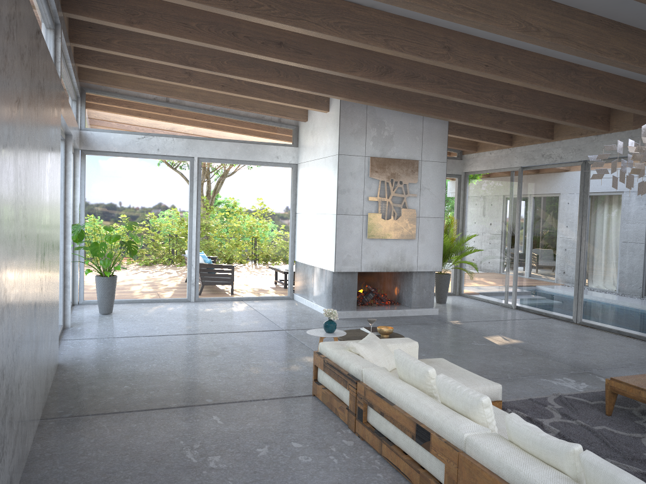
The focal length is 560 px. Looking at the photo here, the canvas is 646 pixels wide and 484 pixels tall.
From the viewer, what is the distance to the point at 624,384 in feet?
15.7

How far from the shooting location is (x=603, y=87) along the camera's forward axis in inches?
279

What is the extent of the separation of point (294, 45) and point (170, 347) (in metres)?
4.01

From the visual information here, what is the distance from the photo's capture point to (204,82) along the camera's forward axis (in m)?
8.68

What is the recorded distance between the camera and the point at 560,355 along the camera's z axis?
23.4 feet

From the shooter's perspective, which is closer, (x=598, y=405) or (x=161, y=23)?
(x=598, y=405)

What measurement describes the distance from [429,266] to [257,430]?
5.99m

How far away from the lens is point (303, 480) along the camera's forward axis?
357 cm

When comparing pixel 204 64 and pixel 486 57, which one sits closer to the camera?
pixel 486 57

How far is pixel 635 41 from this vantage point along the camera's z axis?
5.67 m

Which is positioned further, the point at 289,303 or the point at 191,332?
the point at 289,303

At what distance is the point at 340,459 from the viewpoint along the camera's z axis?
3.90m

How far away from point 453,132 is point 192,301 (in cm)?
576

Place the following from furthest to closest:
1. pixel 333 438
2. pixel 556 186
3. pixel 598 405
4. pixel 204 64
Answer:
pixel 556 186, pixel 204 64, pixel 598 405, pixel 333 438

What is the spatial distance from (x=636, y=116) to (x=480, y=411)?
6836 mm

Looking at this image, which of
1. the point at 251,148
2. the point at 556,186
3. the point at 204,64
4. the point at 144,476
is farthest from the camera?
the point at 251,148

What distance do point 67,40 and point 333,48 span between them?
3166mm

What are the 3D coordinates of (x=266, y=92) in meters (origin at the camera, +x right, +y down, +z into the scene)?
(-0.91, -2.42, 9.04)

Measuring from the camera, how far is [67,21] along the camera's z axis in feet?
22.4

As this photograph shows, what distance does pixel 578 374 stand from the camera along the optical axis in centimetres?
630

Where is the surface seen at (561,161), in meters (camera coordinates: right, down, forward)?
(4.11, -1.39, 9.66)

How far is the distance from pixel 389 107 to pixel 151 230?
4.50 metres

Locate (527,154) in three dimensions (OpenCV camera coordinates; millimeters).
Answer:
(3817, -1641, 10430)
